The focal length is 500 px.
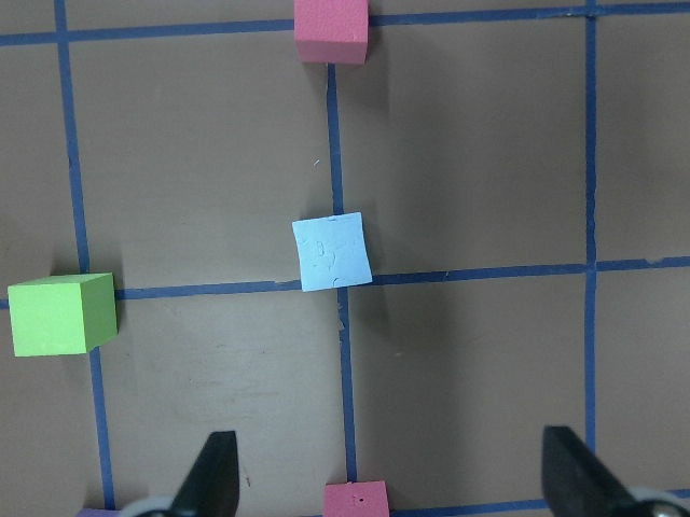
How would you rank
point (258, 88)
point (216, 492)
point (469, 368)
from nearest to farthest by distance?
point (216, 492) → point (258, 88) → point (469, 368)

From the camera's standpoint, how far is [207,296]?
478mm

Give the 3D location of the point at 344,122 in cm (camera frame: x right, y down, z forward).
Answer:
(-0.3, -12.9, 46.6)

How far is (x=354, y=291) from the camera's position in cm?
48.1

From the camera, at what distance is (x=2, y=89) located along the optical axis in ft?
1.493

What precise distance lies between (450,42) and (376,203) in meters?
0.162

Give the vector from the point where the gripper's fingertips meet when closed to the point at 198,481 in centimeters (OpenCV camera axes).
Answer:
(-4.7, -0.5, -4.3)

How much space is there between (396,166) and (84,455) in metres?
0.414

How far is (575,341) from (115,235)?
0.454 metres

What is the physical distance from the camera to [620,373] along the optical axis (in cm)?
49.4

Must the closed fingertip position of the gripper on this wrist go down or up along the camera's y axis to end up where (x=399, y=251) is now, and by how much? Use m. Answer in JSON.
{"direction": "up", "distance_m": 0.066}

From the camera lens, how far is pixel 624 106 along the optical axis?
470 mm

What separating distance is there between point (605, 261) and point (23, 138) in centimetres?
56.1

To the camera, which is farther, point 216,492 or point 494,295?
point 494,295

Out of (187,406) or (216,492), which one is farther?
(187,406)

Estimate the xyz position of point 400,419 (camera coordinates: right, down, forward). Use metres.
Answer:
(0.052, 0.157, 0.494)

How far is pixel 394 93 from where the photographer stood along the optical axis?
0.464 m

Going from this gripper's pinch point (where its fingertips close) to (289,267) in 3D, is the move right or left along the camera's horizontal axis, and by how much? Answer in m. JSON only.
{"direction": "left", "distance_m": 0.068}

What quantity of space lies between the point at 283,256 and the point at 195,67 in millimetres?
191

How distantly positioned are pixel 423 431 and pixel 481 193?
240mm

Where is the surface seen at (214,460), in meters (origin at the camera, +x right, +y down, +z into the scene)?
(-0.034, 0.051, 0.127)

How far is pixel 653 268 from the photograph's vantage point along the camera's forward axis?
1.592ft

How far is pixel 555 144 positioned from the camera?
472 mm

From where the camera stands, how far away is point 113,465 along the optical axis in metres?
0.492

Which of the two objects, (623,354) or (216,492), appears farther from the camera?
(623,354)

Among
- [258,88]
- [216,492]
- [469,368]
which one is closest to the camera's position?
[216,492]

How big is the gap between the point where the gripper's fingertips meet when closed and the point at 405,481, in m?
0.380
